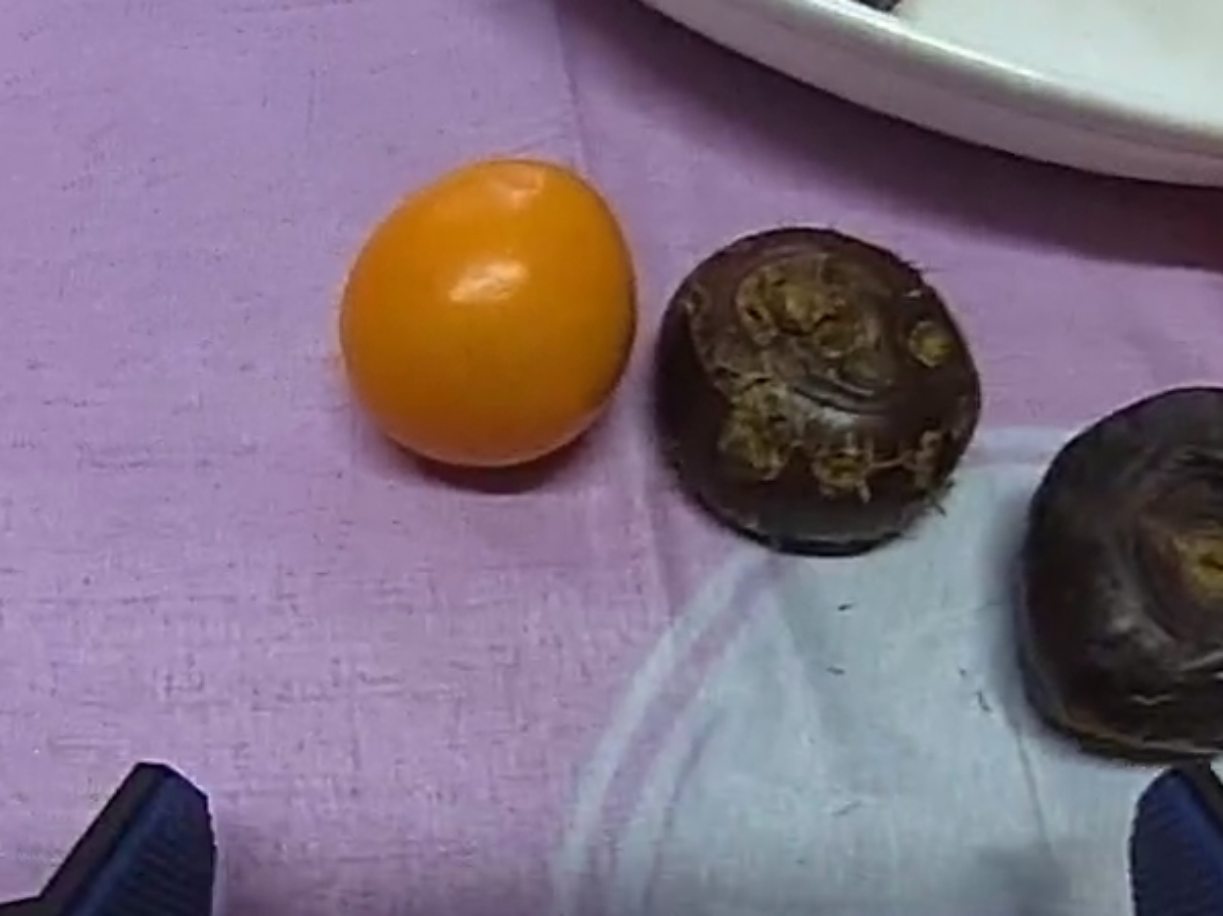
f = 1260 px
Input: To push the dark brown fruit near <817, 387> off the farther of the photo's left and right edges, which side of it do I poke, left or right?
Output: right
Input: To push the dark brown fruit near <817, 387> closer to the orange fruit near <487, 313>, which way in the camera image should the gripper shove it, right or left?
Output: left
